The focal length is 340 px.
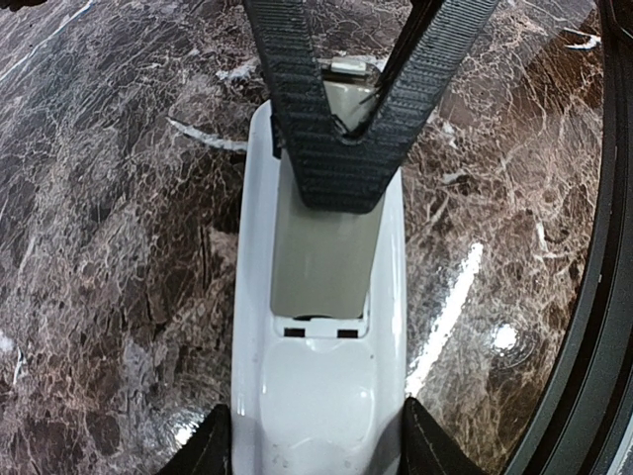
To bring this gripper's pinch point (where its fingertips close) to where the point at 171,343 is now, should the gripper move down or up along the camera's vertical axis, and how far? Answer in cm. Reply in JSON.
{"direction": "up", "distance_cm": 1.9}

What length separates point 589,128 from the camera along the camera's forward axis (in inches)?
4.95

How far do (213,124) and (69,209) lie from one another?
72mm

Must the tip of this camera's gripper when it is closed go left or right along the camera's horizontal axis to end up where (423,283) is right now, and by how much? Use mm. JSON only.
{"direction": "right", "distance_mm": 36}

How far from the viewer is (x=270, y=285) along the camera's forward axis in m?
0.090

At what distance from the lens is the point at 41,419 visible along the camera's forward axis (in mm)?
94

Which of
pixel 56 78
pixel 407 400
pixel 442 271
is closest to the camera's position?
pixel 407 400

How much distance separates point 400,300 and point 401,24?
138 millimetres

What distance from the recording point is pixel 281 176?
0.070 meters

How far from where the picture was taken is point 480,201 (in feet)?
0.378

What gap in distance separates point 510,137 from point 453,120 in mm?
28

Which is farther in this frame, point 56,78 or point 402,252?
point 56,78

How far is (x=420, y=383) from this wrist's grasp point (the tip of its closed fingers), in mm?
35

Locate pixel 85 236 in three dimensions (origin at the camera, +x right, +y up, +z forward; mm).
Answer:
(-89, 1, 115)

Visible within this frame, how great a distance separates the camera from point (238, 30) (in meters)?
0.144

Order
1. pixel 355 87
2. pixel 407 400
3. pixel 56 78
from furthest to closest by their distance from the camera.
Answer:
pixel 56 78 > pixel 407 400 > pixel 355 87

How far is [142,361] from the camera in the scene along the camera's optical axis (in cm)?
10.2

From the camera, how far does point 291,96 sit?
5.8cm

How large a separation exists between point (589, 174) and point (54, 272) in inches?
9.39

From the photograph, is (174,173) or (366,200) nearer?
(366,200)

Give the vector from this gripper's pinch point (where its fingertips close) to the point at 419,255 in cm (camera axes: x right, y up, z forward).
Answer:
(3.5, 4.8, 1.8)

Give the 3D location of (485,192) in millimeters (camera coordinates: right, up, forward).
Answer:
(67, 18, 116)

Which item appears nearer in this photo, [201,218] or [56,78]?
[201,218]

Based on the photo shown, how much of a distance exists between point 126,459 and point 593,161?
235 millimetres

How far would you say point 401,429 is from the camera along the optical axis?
8.2cm

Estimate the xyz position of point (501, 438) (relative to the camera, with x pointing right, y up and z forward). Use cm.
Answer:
(6.7, -6.9, 9.0)

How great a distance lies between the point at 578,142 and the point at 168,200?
0.606 feet
